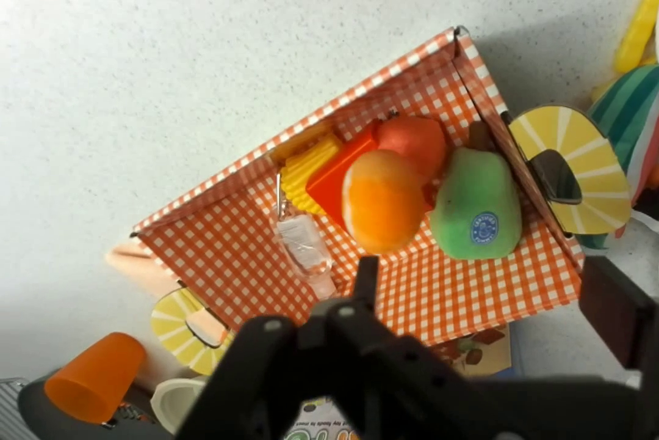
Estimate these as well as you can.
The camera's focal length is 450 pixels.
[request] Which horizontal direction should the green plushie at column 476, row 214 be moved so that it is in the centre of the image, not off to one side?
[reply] left
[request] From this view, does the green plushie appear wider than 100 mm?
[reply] no
